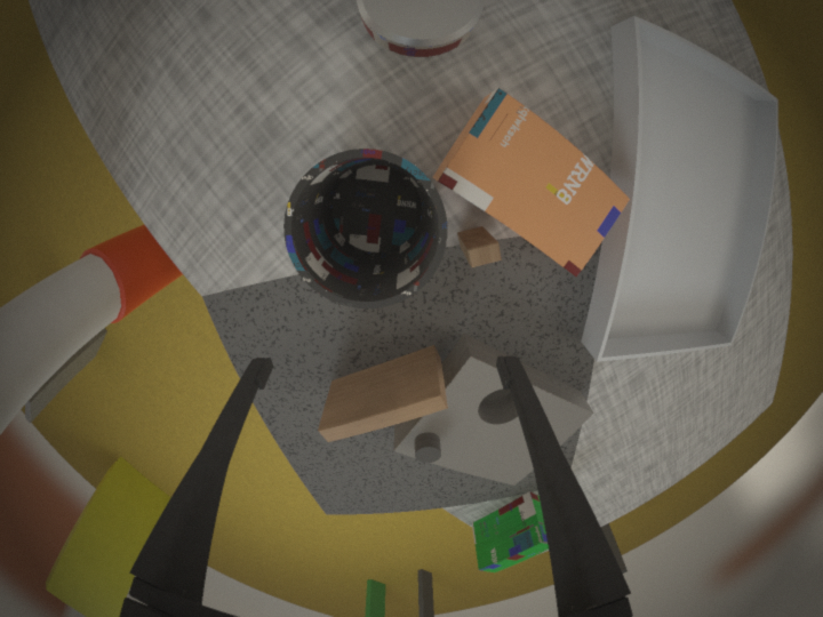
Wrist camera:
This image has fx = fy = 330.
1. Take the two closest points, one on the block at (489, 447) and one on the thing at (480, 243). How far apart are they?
79 mm
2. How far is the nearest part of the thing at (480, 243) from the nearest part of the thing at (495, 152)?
12 mm
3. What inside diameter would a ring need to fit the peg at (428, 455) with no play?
25 mm
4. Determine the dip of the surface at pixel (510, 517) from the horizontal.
90 deg
